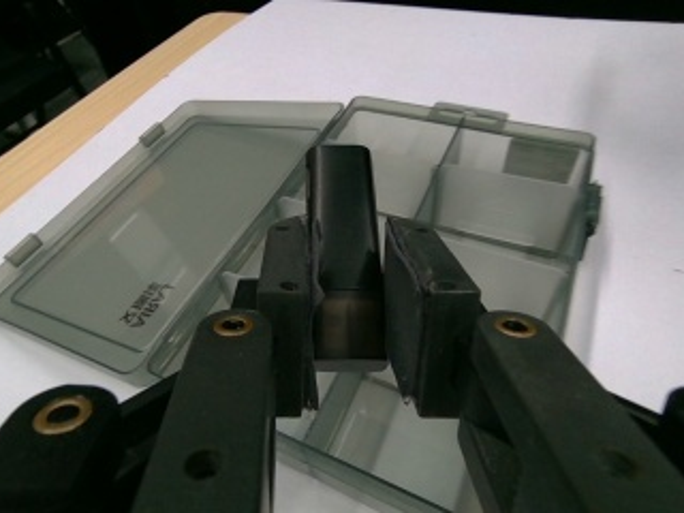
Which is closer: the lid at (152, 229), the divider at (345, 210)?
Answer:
the divider
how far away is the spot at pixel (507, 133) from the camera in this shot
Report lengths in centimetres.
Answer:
25.2 cm
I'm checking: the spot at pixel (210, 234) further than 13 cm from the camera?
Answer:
yes
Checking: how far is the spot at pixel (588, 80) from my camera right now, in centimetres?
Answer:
35.1 cm
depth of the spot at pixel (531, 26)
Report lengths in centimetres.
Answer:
41.5 cm
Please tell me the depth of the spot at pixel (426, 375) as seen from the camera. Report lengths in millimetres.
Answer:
80 mm
